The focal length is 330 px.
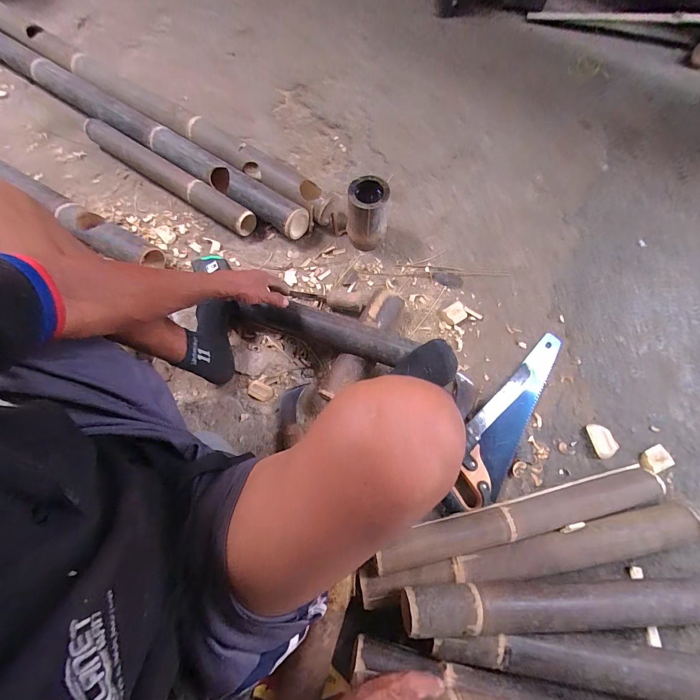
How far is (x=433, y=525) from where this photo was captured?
55.8 centimetres

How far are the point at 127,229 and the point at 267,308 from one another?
0.49 metres

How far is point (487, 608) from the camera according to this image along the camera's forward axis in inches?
19.28

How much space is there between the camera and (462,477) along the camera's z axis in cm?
62.7

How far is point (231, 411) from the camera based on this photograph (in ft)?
2.29

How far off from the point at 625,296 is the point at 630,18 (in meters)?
1.05

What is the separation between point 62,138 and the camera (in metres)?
0.96

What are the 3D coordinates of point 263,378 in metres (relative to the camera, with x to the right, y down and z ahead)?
(-0.194, 0.063, 0.728)

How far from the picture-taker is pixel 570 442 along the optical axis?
2.231ft

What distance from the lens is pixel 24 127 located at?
97.6 centimetres

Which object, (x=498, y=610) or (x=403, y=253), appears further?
(x=403, y=253)

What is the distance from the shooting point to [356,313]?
0.75m

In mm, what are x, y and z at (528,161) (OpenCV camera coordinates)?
(453, -479, 830)

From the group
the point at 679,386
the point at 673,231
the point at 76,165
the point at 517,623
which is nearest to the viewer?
the point at 517,623

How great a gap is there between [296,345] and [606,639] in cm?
73.9

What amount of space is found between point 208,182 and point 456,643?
43.09 inches

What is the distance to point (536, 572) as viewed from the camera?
1.765ft

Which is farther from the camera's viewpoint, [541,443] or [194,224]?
[194,224]

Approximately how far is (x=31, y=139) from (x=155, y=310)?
41.06 inches

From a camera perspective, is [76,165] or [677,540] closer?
[677,540]

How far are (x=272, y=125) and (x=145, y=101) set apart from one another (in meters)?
0.36

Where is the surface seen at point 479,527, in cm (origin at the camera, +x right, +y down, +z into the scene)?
(21.9, 29.9, 55.1)

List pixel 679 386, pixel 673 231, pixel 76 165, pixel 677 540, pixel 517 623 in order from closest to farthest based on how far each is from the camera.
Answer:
pixel 517 623
pixel 677 540
pixel 679 386
pixel 673 231
pixel 76 165
